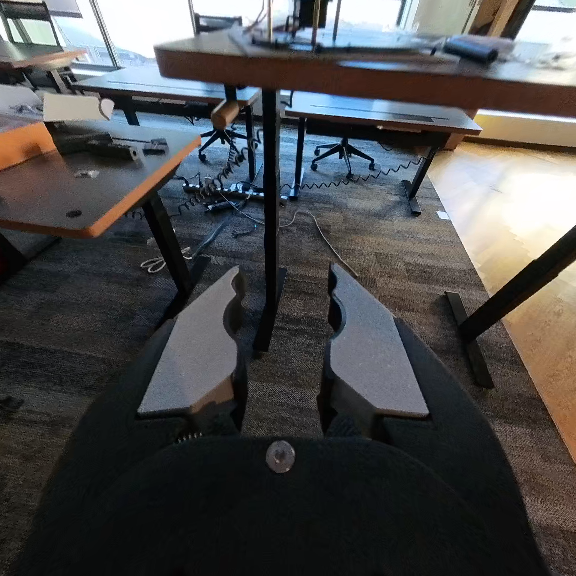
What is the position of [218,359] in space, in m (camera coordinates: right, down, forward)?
(-0.022, 0.022, 0.076)

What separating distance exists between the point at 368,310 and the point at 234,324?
0.06 m

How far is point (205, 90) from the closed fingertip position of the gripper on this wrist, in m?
2.12

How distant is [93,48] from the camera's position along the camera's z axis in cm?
324.7

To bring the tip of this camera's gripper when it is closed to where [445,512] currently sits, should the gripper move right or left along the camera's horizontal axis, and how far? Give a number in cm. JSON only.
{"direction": "right", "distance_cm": 2.8}

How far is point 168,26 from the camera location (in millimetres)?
3008

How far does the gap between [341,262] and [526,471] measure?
1230 millimetres

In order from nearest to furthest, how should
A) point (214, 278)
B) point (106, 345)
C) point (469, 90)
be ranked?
point (469, 90) → point (106, 345) → point (214, 278)

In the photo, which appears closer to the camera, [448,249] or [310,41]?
[310,41]

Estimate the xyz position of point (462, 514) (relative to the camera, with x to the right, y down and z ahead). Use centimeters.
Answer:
(3.1, 4.0, 4.2)

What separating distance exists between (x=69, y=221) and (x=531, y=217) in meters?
3.06

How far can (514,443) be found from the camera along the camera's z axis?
38.00 inches

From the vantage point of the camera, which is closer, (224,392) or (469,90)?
(224,392)

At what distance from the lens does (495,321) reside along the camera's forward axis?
110.9 cm

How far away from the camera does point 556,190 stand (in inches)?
95.40

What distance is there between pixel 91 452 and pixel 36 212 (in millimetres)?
892

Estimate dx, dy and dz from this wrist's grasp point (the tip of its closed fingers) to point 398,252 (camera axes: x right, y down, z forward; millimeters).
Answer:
(780, -238, 1550)

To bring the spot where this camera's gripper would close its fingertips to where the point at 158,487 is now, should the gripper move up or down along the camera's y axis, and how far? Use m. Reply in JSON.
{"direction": "down", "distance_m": 0.052}

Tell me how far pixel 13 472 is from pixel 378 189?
2.79 metres

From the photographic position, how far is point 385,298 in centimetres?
142.5

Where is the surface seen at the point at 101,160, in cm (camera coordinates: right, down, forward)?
(-66.8, -45.9, 86.7)

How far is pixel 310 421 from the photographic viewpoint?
0.99 meters

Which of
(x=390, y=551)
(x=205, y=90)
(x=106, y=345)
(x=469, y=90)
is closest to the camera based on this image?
(x=390, y=551)

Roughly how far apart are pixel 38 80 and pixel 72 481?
3049 millimetres

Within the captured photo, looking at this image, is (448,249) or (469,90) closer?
(469,90)

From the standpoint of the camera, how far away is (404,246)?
175.0 cm

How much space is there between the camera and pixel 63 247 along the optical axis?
5.128ft
